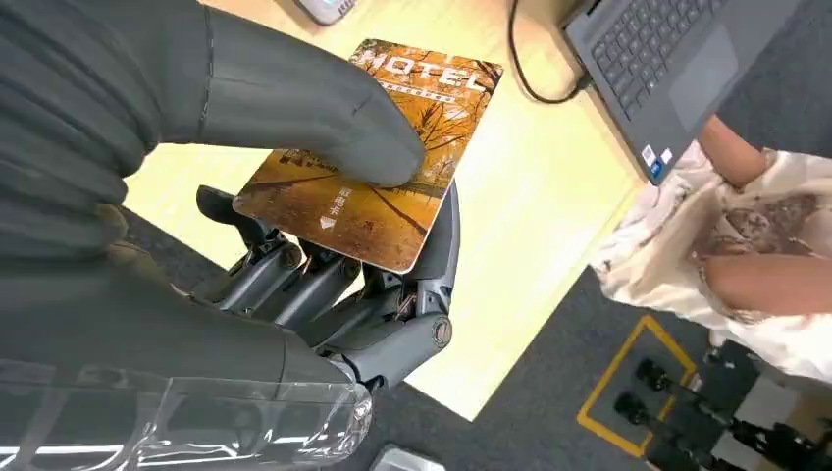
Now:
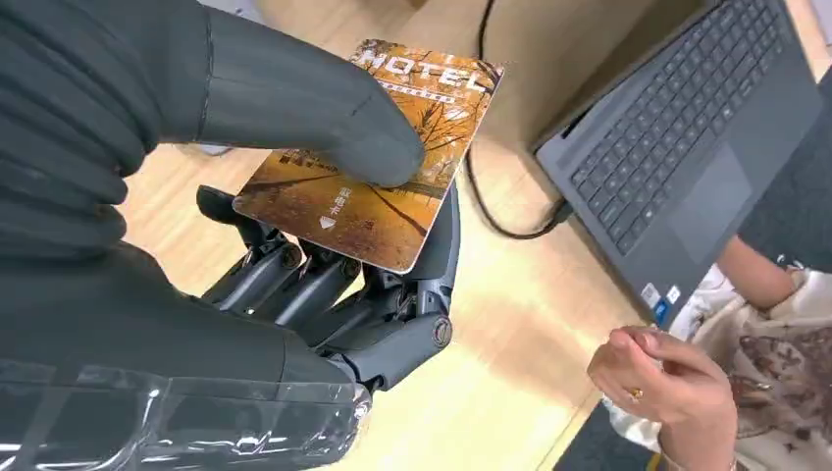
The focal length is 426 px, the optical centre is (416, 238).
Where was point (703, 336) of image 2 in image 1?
[685, 210]
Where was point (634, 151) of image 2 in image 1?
[644, 28]
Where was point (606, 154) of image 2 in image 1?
[621, 30]
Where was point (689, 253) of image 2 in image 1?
[681, 121]
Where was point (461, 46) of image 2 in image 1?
out of view
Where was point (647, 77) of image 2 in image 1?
out of view
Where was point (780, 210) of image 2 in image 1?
[763, 109]
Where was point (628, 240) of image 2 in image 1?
[634, 108]
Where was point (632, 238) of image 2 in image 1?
[637, 106]
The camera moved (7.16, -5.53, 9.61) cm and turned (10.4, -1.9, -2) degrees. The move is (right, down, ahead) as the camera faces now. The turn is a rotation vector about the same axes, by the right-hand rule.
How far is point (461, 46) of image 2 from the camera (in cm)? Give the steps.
Same point in image 1: out of view, so can't triangulate
Depth by eye ≈ 34.0 cm
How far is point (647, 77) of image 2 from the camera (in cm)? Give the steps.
Same point in image 1: out of view, so can't triangulate
Depth by eye ≈ 39.7 cm
